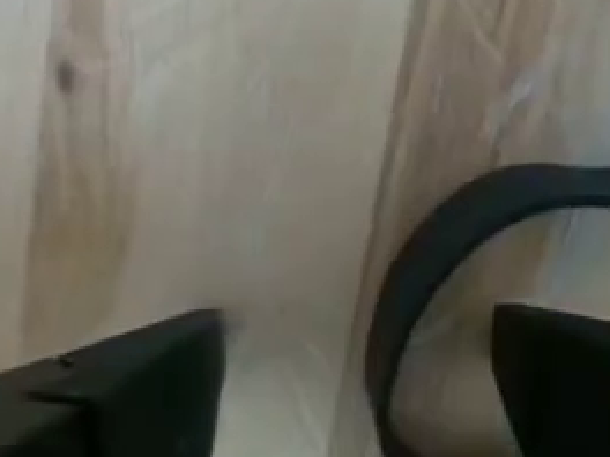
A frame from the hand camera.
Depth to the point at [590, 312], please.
~9.9 cm
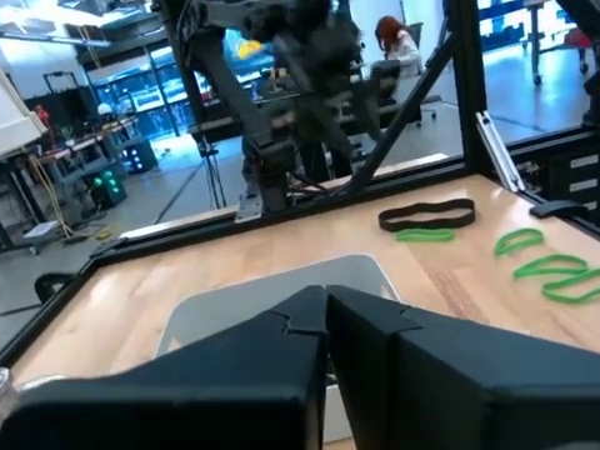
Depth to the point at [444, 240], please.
~52.3 cm
